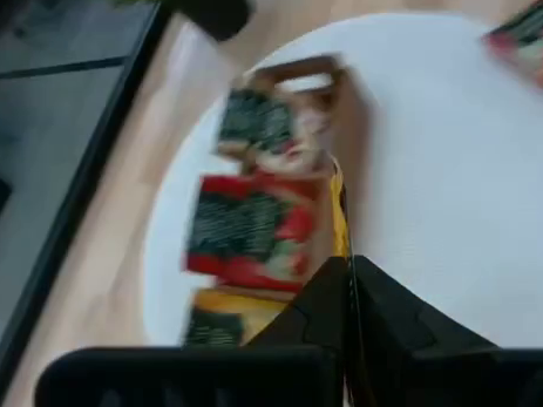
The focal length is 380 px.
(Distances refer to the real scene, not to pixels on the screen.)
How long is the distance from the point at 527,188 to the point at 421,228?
69 mm

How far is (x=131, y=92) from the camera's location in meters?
0.51

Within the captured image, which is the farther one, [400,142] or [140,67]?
[140,67]

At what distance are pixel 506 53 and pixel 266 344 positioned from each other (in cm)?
27.5

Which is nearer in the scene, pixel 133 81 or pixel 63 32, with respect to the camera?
pixel 133 81

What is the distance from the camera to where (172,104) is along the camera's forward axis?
451 millimetres

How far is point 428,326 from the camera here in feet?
0.20

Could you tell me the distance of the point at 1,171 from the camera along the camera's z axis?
2.71m

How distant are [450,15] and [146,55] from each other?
384 millimetres

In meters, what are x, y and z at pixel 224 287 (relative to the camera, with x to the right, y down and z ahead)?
(-0.029, 0.054, 0.245)

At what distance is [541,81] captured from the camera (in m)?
0.23

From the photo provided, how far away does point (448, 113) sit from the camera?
0.26 m

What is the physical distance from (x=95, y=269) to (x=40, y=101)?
2.89m

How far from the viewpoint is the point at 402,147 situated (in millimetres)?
272

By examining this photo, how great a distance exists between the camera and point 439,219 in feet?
0.79

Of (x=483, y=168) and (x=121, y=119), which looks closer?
(x=483, y=168)

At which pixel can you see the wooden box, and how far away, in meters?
[347,126], 0.266 meters

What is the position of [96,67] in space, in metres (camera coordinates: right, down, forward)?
(-1.115, -0.876, 2.588)
